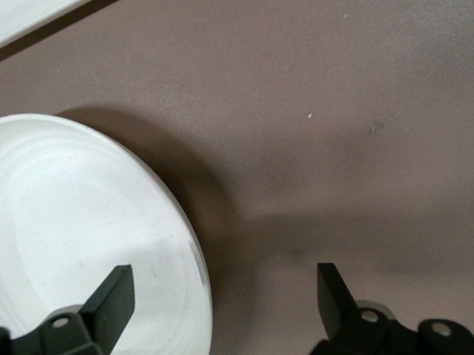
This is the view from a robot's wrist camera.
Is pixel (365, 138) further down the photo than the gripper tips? No
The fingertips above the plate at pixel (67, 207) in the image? No
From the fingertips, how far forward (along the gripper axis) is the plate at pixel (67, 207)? 4.0 centimetres
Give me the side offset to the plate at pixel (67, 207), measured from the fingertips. Left: 9.7 centimetres
